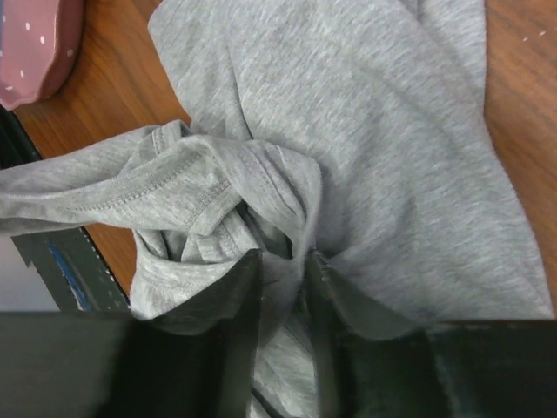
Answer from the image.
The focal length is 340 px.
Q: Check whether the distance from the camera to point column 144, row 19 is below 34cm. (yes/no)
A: yes
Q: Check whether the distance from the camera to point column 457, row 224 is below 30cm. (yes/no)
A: yes
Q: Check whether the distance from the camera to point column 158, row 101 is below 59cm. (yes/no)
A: yes
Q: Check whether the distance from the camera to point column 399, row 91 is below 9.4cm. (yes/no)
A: no
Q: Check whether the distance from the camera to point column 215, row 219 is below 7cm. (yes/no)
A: no
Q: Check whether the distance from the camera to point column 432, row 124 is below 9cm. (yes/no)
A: no
